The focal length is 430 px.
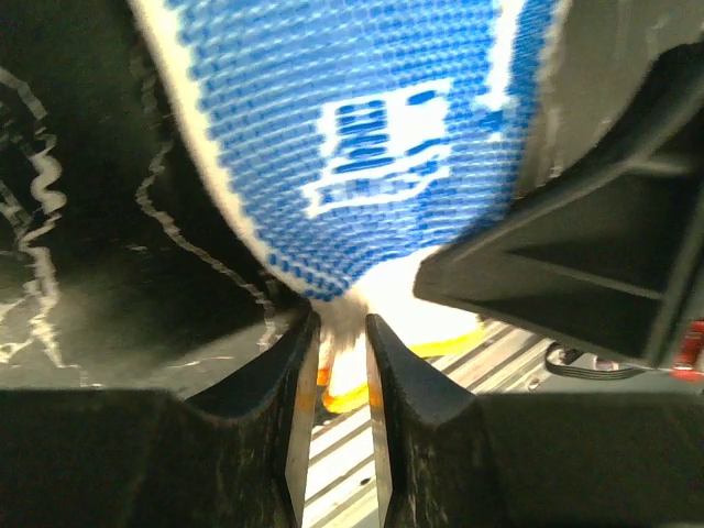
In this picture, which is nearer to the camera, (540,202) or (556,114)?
(540,202)

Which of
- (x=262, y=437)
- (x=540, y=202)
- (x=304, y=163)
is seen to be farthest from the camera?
(x=540, y=202)

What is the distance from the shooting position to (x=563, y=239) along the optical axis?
0.143 metres

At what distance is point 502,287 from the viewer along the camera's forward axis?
0.508 feet

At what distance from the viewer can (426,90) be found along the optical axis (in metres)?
0.129

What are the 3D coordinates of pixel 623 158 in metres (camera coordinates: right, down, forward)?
(0.082, -0.032, 0.125)

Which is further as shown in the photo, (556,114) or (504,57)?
(556,114)

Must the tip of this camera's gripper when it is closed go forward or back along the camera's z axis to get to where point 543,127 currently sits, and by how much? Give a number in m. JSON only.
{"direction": "forward", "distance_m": 0.037}

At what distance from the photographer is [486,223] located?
0.155 meters

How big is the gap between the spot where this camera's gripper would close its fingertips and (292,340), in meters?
0.038

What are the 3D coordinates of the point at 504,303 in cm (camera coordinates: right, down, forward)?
(5.8, 1.3, 15.5)

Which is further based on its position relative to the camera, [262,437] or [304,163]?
[304,163]

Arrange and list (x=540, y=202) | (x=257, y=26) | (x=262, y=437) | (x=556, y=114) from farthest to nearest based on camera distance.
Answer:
1. (x=556, y=114)
2. (x=540, y=202)
3. (x=257, y=26)
4. (x=262, y=437)

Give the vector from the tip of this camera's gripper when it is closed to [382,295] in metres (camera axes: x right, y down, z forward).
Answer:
(0.014, -0.009, 0.004)

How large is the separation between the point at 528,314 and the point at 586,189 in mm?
45

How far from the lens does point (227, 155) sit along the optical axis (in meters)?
0.113

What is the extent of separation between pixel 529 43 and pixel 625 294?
89mm

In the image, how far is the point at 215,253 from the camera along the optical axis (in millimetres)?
131

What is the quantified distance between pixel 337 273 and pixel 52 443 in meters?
0.113

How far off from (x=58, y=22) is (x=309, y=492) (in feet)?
0.703

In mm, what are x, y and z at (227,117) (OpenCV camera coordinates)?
(-29, -38, 108)

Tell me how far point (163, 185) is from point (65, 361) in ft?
0.190

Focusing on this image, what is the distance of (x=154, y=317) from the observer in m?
0.130

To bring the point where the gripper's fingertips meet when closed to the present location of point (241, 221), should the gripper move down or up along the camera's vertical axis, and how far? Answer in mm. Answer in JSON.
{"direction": "up", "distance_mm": 32}

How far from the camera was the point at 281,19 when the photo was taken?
0.101 metres

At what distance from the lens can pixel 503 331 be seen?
25.3cm

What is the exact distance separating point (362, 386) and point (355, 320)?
0.088 ft
